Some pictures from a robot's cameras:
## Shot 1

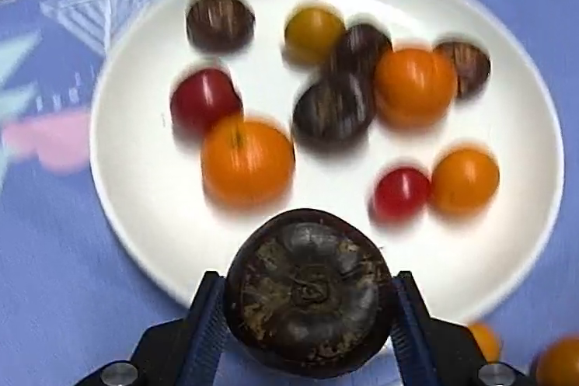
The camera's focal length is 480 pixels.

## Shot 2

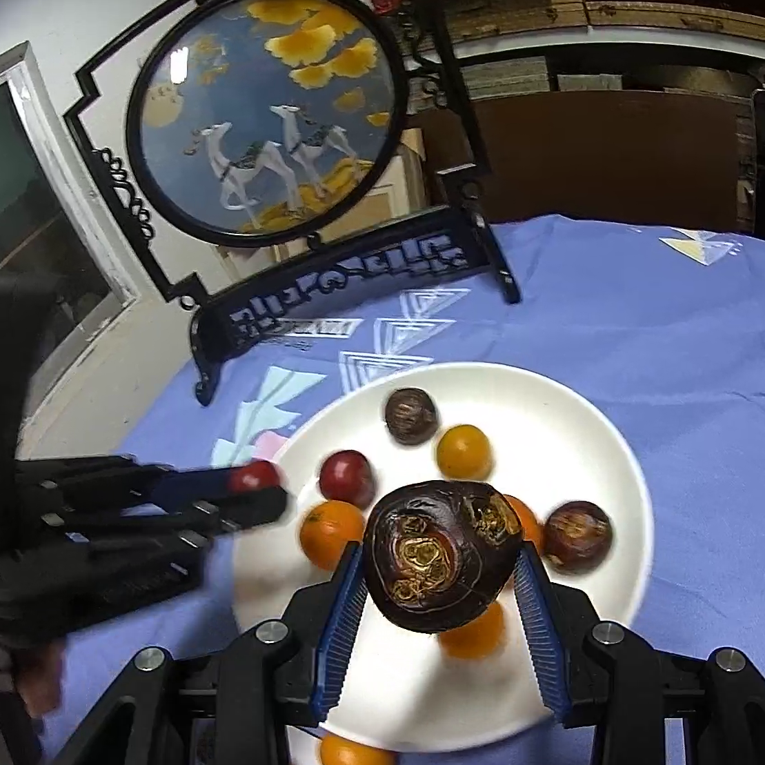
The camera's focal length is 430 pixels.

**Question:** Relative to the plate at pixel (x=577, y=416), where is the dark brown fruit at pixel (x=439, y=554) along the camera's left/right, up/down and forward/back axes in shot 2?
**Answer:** Left: 8.7 centimeters, then down: 4.6 centimeters, then back: 15.6 centimeters.

